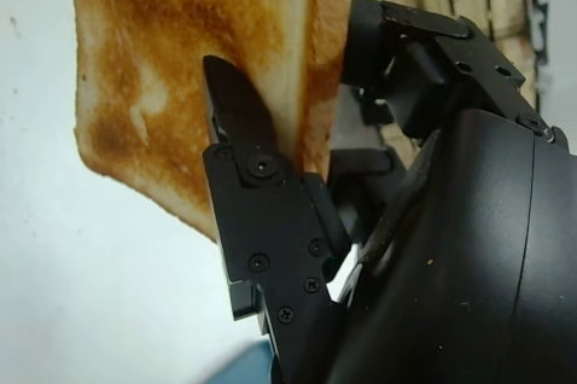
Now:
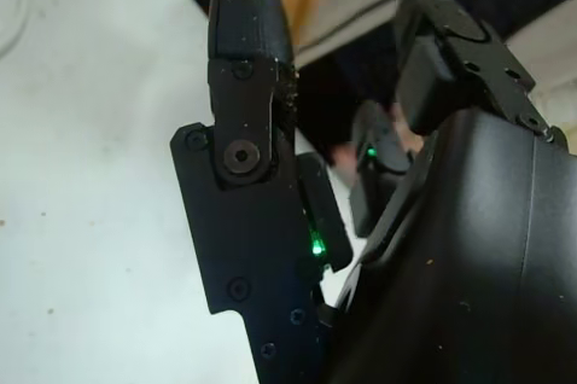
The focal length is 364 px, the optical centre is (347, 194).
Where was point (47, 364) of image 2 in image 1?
out of view
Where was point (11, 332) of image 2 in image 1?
out of view
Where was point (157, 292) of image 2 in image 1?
[87, 208]
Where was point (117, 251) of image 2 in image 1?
[36, 158]
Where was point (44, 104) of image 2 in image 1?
out of view
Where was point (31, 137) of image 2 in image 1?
out of view
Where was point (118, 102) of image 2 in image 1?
out of view
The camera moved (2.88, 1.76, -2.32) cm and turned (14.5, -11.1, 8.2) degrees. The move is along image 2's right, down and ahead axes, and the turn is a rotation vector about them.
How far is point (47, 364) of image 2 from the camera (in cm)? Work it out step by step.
In image 1: out of view, so can't triangulate
Depth by eye: about 20.3 cm
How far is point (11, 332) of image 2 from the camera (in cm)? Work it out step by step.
In image 1: out of view, so can't triangulate
Depth by eye: about 19.4 cm
